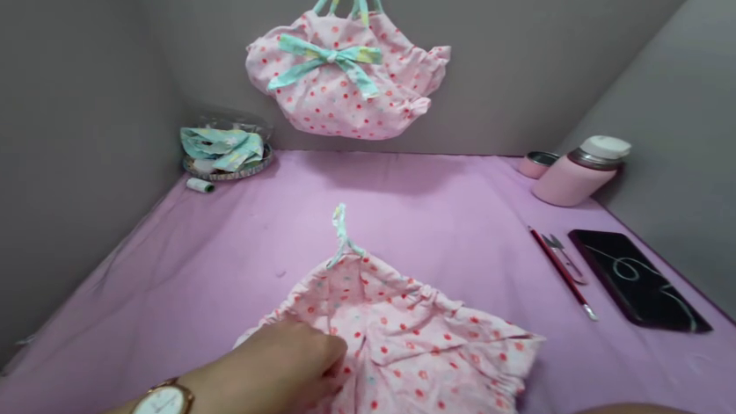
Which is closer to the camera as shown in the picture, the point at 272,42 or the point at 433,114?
the point at 272,42

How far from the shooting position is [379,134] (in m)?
0.42

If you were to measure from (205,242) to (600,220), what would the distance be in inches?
25.36

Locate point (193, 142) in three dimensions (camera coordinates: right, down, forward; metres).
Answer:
(-0.332, -0.165, 0.472)

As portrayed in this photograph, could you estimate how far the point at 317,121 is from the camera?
0.39m

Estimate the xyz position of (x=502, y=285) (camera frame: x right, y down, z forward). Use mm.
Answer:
(169, 131, 392)

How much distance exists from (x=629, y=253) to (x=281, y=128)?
0.67 m

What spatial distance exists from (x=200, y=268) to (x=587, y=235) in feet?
1.91

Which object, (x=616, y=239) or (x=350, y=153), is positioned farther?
(x=350, y=153)

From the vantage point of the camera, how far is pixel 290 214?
1.476 feet

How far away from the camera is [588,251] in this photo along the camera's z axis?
1.497ft

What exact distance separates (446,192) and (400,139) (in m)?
0.20

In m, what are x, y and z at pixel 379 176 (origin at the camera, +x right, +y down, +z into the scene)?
(0.023, -0.085, 0.564)

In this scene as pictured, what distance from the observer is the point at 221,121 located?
0.53m

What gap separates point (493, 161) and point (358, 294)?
0.51 m

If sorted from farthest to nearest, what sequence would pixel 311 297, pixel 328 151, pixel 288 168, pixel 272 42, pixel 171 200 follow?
pixel 328 151, pixel 288 168, pixel 171 200, pixel 272 42, pixel 311 297

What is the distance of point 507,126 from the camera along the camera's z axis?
64.1cm

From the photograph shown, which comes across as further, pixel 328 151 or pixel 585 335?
pixel 328 151

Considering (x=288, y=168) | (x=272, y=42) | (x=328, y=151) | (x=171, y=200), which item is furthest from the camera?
(x=328, y=151)

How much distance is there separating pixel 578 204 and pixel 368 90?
18.40 inches

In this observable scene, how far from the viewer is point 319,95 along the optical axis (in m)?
0.36

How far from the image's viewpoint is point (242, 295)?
347 millimetres

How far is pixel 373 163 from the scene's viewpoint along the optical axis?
59.9 centimetres
